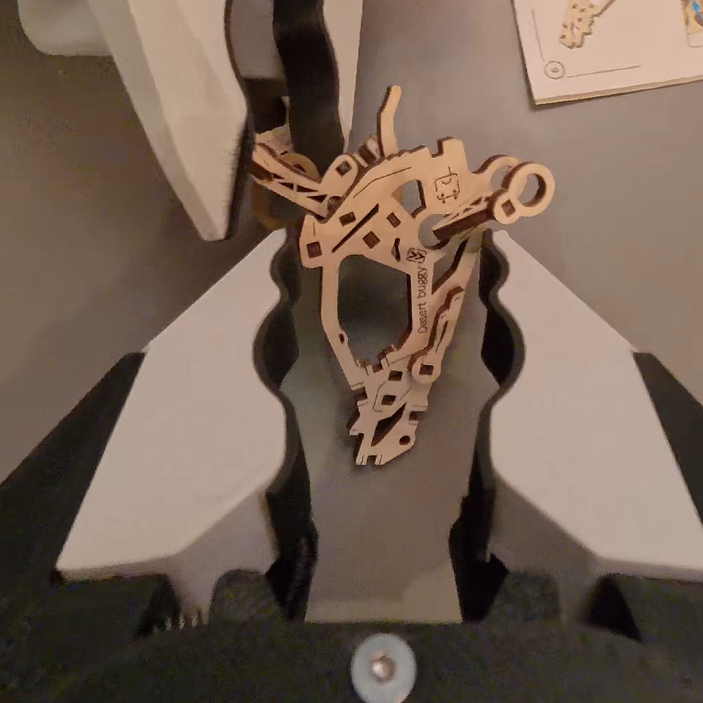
1. Judging from the image, how far is the spot at pixel (496,37) from the spot at pixel (603,554) in millimetres? Digits only.
163
2. Range to the spot at pixel (527,213) in millimetres? Digits only.
130
3. Depth to the spot at pixel (31,303), please. Use millimetres. Digits only.
186
